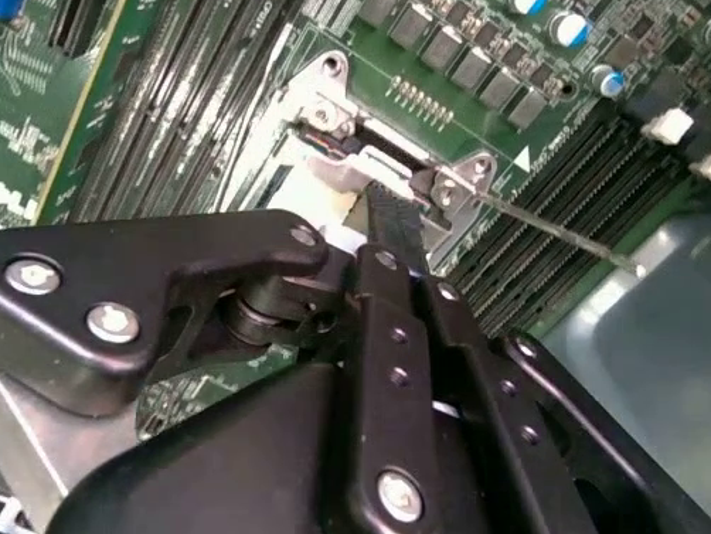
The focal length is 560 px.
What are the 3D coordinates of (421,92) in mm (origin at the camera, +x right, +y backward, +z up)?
(19, -166, 52)

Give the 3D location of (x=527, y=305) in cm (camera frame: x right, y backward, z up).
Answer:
(6.1, -20.3, -1.4)

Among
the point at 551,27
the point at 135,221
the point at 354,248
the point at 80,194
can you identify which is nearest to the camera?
the point at 135,221

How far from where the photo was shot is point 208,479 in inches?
2.37

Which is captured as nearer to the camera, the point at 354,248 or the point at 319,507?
the point at 319,507

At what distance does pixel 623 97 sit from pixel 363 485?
148mm

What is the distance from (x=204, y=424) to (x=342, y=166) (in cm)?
11.3

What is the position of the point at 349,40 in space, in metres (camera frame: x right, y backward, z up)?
(-0.002, -0.159, 0.064)

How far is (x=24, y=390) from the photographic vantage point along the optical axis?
0.067 meters

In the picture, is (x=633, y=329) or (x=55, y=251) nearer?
(x=55, y=251)

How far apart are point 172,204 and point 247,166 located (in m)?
0.029

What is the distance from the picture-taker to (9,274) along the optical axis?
6.6 cm

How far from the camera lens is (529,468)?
0.077 m

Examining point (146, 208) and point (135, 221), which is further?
point (146, 208)

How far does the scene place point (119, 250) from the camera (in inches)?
3.19

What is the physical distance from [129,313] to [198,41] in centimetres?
11.2

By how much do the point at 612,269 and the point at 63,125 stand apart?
189mm

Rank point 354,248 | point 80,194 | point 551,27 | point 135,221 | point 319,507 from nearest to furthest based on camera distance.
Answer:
1. point 319,507
2. point 135,221
3. point 354,248
4. point 551,27
5. point 80,194

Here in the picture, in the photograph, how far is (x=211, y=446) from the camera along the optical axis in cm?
6.4

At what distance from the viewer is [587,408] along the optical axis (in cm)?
11.0

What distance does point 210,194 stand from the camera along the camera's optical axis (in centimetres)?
18.2

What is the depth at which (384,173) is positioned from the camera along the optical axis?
6.79 inches

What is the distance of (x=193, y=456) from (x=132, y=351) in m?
0.015
